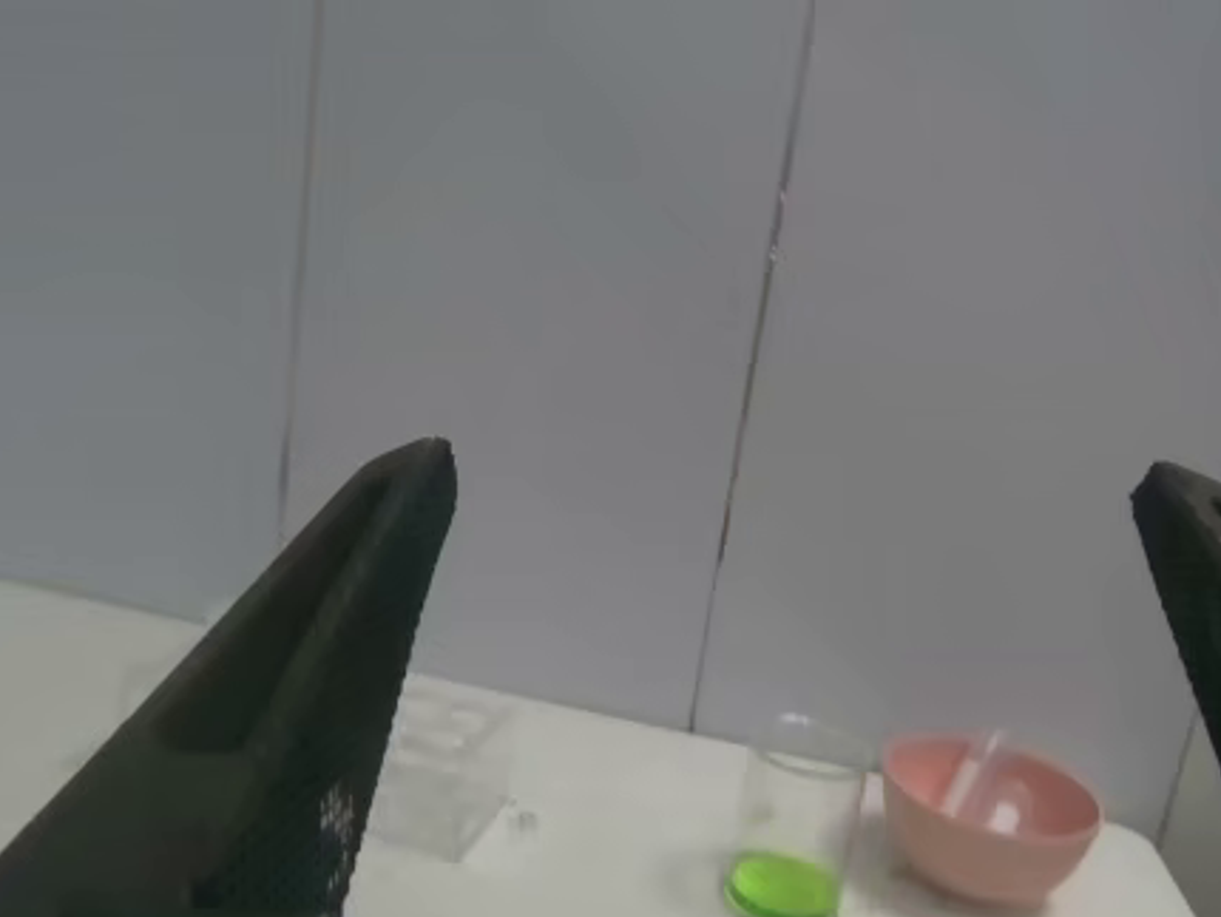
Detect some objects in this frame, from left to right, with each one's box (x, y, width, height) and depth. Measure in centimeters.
- clear plastic box: [369, 690, 145, 173]; 56.8 cm
- pink bowl: [883, 735, 219, 173]; 57.2 cm

